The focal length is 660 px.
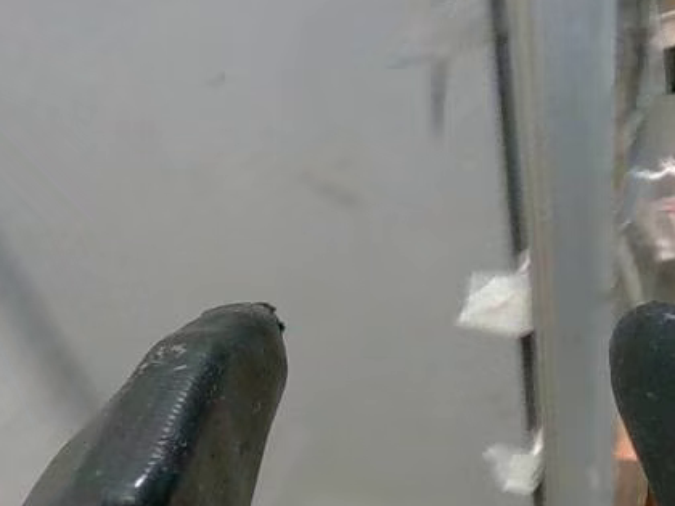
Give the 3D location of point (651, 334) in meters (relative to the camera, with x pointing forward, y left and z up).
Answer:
(0.086, -0.044, -0.011)

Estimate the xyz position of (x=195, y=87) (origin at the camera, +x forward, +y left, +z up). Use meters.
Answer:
(0.370, 0.077, 0.090)

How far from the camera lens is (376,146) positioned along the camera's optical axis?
0.327 meters

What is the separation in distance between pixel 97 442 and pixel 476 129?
0.259m

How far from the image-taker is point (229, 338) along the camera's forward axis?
0.272 feet

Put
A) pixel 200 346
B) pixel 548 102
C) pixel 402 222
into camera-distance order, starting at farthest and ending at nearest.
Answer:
pixel 402 222 → pixel 548 102 → pixel 200 346

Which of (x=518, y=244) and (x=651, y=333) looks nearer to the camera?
(x=651, y=333)

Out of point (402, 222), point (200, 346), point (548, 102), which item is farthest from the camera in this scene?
point (402, 222)

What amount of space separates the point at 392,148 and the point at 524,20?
0.290 feet

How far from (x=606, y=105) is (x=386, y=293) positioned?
16.4cm

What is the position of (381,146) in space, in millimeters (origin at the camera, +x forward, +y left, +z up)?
(326, -23, 53)

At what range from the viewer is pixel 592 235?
0.995 ft

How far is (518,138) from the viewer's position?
292 mm

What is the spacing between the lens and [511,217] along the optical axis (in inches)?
12.34

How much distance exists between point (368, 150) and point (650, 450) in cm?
26.0

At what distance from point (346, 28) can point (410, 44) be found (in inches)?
1.27

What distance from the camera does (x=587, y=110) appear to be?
27.4cm

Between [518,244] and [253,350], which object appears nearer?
[253,350]

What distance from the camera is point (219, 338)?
8.2 centimetres

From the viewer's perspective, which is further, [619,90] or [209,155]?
[209,155]

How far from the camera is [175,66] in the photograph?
0.369 m

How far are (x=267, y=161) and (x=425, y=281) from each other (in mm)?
111

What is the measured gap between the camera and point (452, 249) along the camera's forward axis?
338 millimetres
